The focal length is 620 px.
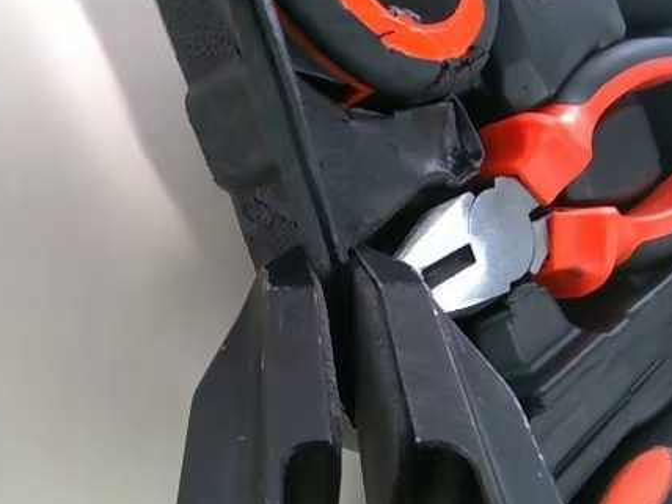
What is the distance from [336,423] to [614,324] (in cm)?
9.6

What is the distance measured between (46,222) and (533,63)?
0.106 meters

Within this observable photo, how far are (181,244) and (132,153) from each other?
2.2 centimetres

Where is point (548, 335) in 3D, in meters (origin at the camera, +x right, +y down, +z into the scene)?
(0.043, 0.017, 0.130)

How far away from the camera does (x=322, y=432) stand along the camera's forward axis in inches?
2.38

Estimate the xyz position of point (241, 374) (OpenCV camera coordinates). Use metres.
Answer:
(-0.011, 0.013, 0.068)

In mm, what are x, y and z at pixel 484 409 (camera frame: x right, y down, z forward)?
(15, 16, 66)

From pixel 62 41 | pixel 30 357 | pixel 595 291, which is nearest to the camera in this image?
pixel 30 357

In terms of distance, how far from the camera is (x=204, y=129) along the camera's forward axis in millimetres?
101

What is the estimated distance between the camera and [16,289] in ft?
0.354

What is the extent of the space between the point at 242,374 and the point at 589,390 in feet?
0.299

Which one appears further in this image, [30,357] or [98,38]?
[98,38]

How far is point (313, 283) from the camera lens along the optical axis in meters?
0.083

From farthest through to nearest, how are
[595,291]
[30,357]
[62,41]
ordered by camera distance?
[595,291], [62,41], [30,357]

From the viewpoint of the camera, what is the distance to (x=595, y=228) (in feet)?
0.444

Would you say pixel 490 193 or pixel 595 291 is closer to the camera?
pixel 490 193

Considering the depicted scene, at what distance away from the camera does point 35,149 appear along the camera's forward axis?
0.117 metres

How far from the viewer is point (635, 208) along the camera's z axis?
161mm

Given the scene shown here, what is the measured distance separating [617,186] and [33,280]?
13.6 cm

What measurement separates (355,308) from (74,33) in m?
0.090

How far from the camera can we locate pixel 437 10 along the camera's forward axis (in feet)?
0.364

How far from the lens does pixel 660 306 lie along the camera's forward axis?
150 millimetres
